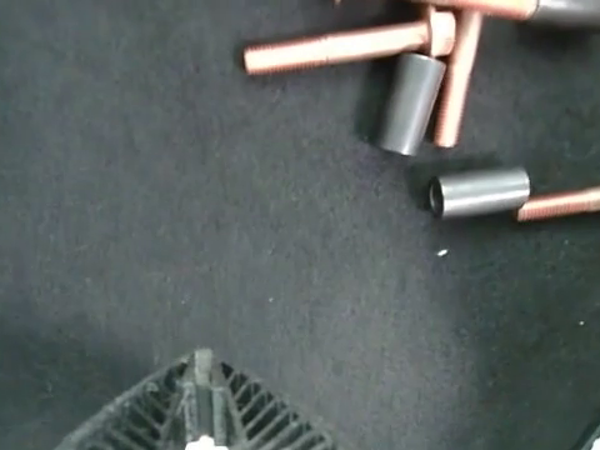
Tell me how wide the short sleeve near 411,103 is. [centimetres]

about 1.6 cm

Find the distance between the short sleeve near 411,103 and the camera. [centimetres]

about 21.3 cm

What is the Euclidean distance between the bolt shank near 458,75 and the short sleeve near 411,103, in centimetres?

about 2.0 cm

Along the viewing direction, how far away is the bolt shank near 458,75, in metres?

about 0.214 m

